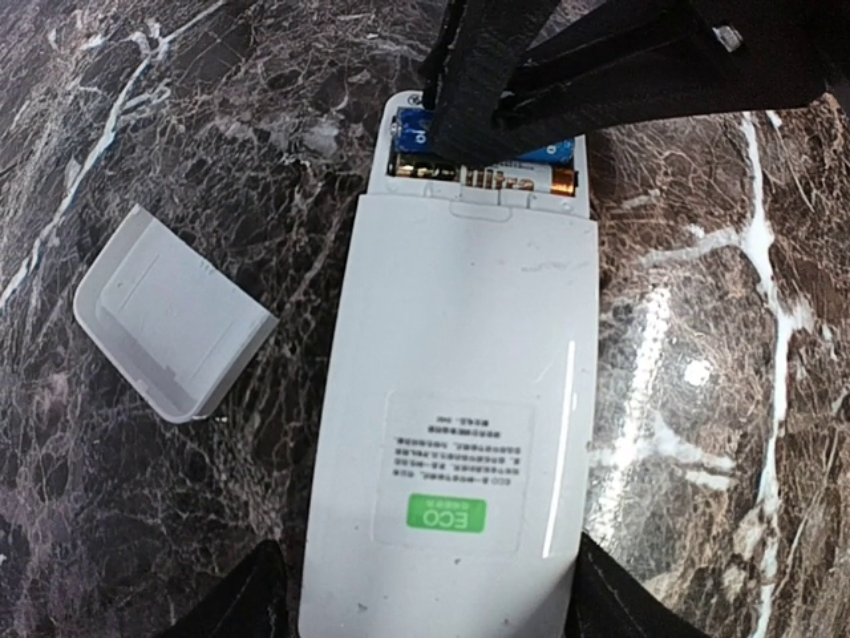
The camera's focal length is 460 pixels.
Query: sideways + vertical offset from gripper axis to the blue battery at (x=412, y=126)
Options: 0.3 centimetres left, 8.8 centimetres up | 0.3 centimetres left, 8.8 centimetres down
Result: 0.3 centimetres left, 8.8 centimetres up
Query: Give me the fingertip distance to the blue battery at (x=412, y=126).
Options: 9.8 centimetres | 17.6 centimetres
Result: 9.8 centimetres
